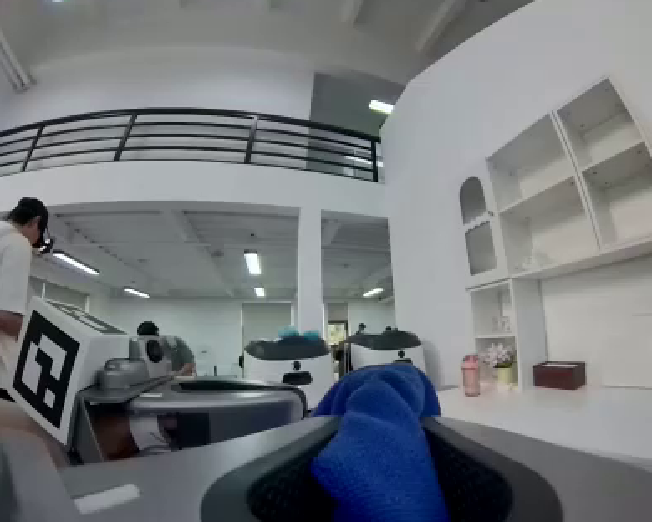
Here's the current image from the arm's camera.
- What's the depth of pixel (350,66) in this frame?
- 368.5 cm
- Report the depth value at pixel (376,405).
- 8.7 cm
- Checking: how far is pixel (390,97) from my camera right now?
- 386.8 cm
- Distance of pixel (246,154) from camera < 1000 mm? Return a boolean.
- False
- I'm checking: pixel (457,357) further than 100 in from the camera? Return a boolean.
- False
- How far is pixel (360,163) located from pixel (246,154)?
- 146.1 cm
